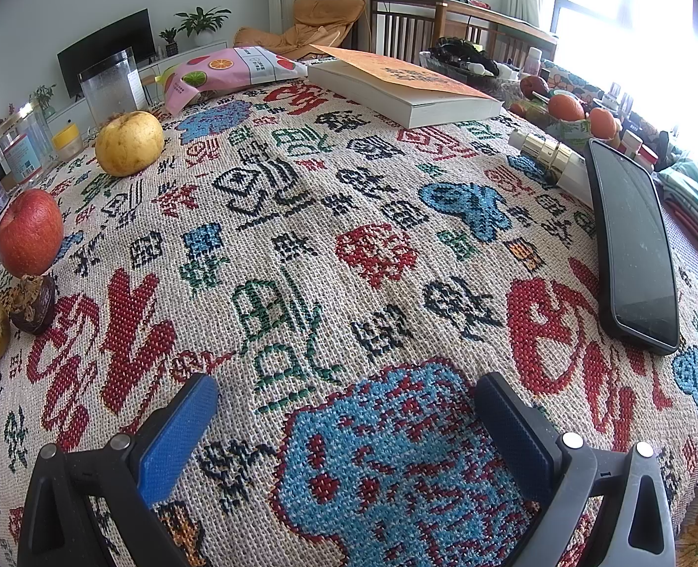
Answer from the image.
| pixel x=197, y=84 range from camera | 28.9 cm |
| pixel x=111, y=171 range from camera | 20.1 cm |
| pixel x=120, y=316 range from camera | 13.1 cm |
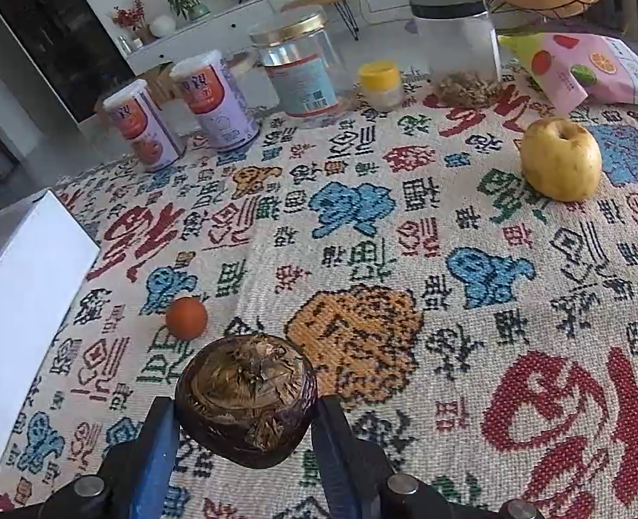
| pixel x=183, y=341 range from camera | 28.8 cm |
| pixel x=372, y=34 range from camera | 222.9 cm |
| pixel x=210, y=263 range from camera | 34.1 cm |
